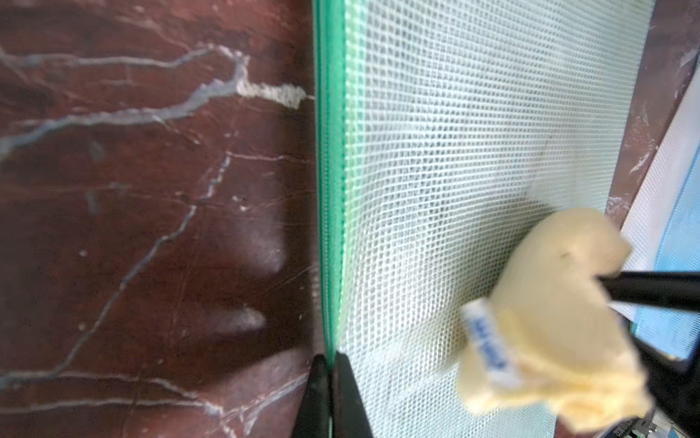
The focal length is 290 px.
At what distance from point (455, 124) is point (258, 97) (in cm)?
7.1

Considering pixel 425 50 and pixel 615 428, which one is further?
pixel 615 428

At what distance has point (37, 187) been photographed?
5.9cm

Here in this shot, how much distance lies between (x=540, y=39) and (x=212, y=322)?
0.534 ft

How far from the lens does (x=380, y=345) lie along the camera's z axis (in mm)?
127

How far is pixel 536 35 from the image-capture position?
121 millimetres

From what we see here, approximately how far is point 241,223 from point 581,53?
17.6 centimetres

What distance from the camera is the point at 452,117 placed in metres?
0.11

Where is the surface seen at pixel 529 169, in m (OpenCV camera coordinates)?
(0.086, -0.023, 0.144)

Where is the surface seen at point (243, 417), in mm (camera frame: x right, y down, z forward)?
(-38, 65, 102)

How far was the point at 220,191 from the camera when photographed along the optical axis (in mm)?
80

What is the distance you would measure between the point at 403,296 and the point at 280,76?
0.09 meters

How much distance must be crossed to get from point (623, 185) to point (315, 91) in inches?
10.11

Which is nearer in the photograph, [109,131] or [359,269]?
[109,131]

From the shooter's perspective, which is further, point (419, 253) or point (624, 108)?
point (624, 108)

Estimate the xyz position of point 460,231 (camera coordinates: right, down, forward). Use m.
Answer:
(0.047, 0.005, 0.127)

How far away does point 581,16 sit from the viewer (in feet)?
0.45

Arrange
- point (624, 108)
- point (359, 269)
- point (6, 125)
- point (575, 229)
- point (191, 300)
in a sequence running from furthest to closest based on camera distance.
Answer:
point (624, 108) > point (575, 229) > point (359, 269) > point (191, 300) > point (6, 125)

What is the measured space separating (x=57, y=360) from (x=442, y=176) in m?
0.13

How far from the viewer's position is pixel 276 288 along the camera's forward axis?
9.7cm

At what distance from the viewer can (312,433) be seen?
0.07 meters

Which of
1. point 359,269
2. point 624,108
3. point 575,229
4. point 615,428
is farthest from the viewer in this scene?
point 615,428

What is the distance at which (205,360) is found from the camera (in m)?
0.09
